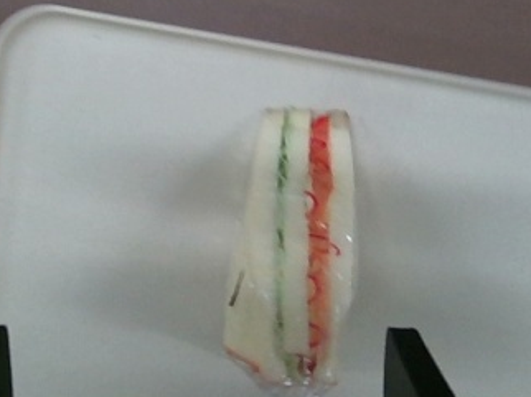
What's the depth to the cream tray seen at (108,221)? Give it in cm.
36.7 centimetres
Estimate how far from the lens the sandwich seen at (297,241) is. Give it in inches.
12.9 inches
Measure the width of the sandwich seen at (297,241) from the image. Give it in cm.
6.2 centimetres
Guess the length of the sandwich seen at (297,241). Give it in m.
0.147 metres
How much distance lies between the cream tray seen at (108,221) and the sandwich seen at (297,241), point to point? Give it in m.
0.113 metres
